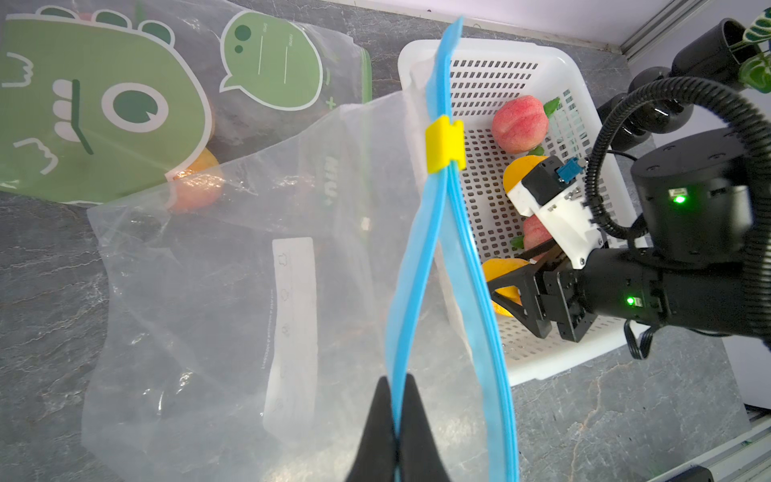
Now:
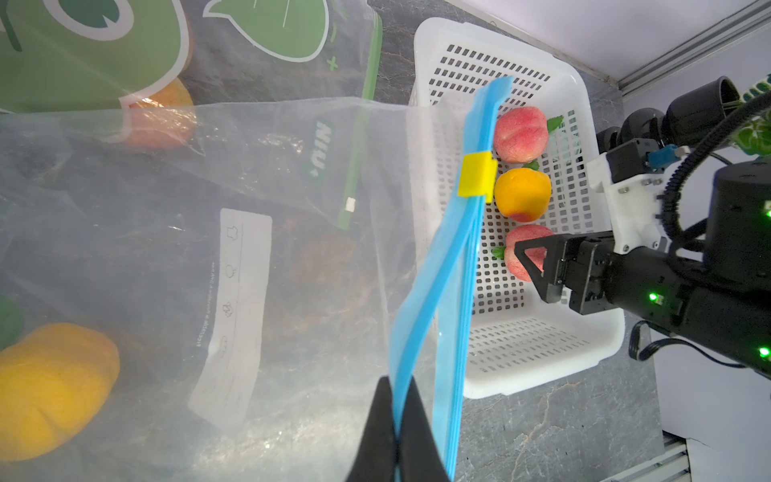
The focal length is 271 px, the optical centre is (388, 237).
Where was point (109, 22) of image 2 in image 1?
[151, 115]
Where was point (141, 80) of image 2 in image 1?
[178, 156]
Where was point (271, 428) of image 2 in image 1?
[325, 438]
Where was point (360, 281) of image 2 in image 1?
[386, 292]
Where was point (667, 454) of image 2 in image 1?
[755, 430]
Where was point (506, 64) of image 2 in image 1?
[491, 63]
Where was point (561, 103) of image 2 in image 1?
[555, 85]
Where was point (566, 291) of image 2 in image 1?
moved
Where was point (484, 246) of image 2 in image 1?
[502, 238]
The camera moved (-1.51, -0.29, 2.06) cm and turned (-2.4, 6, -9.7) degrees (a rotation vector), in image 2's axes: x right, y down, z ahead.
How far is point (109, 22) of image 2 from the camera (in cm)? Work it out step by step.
Same point in image 1: (151, 115)
Lens distortion: small, but non-square pixels can throw off triangulation
Depth by eye ~ 19.4 cm
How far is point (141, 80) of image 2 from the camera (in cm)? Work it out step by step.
Same point in image 1: (178, 156)
Lens distortion: small, but non-square pixels can throw off triangulation
Depth by eye ~ 19.9 cm
